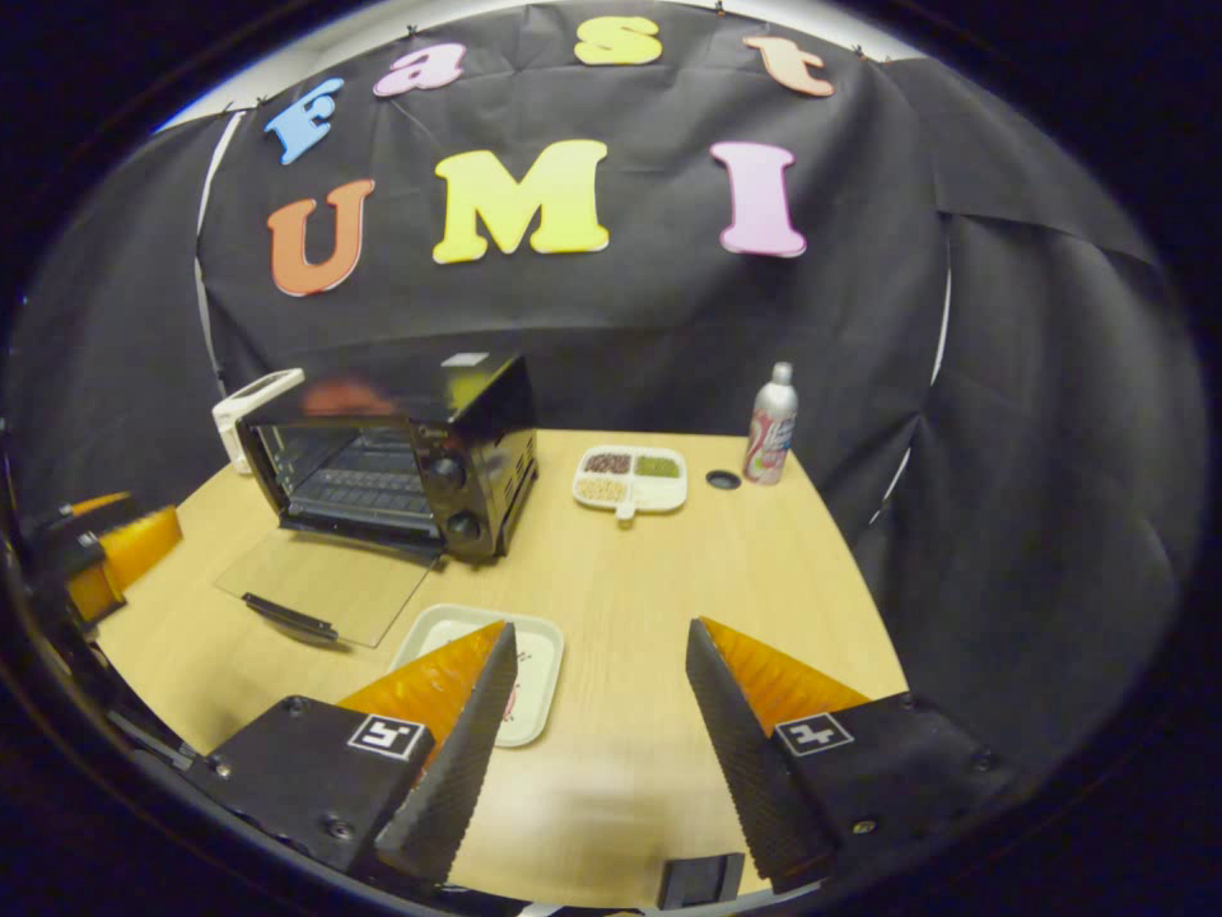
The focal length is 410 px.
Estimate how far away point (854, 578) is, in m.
0.381
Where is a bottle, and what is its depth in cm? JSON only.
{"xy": [777, 399], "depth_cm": 50.0}
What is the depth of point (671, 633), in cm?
34.6
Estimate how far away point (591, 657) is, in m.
0.326
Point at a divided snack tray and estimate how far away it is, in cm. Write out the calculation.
Position in the image: (629, 479)
Edges: (572, 482), (686, 482)
Span in pixels = 686 − 572 = 114 px
True span ≈ 16.1 cm
Distance from the camera = focal length × true span ÷ span in pixels = 410 × 16.1 ÷ 114 = 57.9 cm
